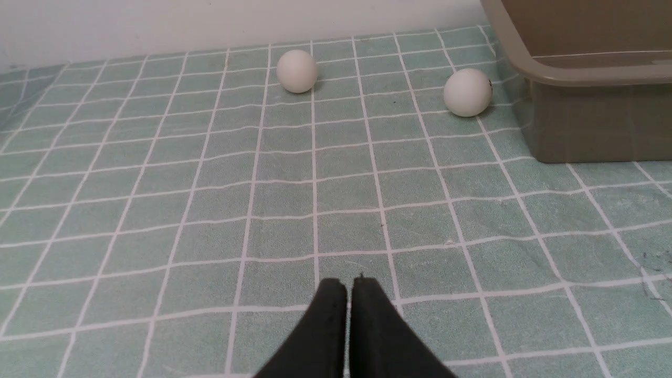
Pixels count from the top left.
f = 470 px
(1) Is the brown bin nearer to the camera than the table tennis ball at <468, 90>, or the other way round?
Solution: The table tennis ball.
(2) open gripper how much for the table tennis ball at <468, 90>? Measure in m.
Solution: Approximately 0.040 m.
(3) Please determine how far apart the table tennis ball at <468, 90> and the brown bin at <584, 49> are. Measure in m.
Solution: Approximately 0.166 m.
